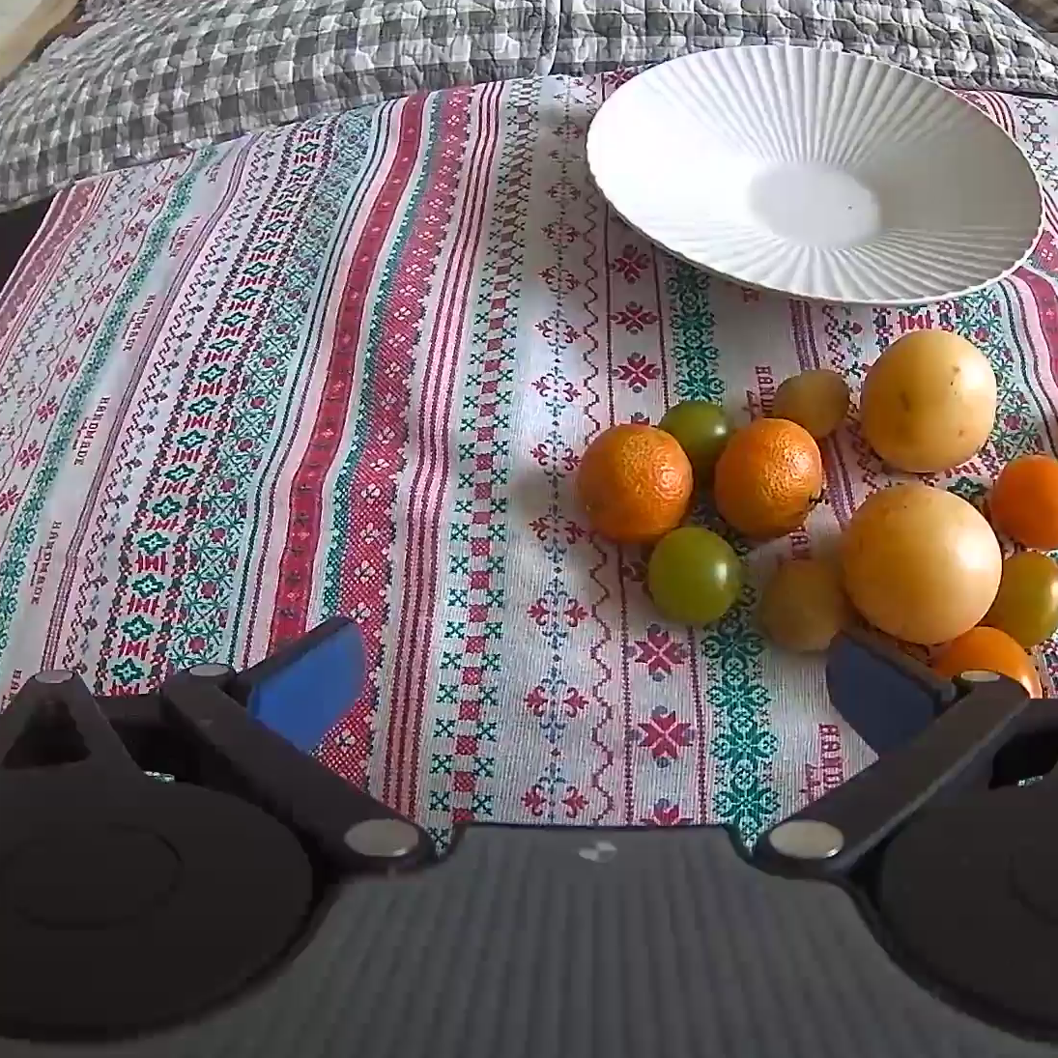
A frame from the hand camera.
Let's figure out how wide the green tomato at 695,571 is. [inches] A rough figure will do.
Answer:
1 inch, roughly.
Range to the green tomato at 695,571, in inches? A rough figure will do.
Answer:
I'd say 8 inches.
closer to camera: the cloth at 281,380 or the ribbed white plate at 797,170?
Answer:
That would be the cloth.
